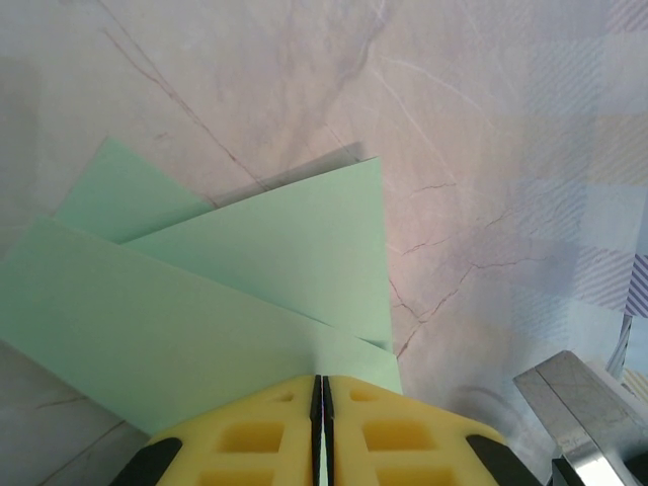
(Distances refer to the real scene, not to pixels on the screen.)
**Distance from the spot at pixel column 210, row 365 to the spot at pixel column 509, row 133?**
0.136 meters

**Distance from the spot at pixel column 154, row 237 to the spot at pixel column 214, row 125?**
0.021 meters

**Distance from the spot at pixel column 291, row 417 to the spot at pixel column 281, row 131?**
0.052 meters

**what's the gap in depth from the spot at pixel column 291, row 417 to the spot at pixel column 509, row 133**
0.081 meters

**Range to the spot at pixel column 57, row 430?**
0.058 meters

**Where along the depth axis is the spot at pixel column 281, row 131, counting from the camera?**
0.076 meters

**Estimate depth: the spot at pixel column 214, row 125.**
0.066 meters

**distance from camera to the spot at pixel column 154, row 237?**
0.062 meters

